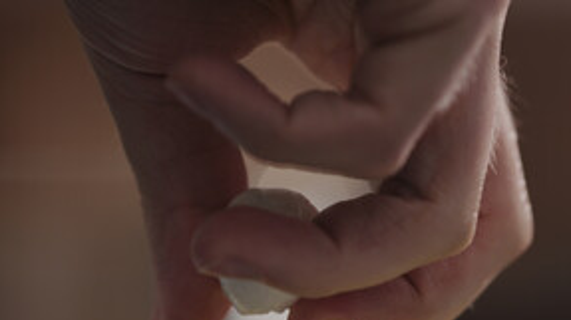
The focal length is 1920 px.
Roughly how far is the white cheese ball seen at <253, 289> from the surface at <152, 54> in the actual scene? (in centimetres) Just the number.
5.4
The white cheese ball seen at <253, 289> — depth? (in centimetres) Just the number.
36.1
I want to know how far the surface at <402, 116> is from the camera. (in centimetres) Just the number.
31.7
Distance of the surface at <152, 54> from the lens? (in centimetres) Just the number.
38.0
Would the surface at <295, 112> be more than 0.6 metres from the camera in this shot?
no
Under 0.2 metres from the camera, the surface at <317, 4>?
no
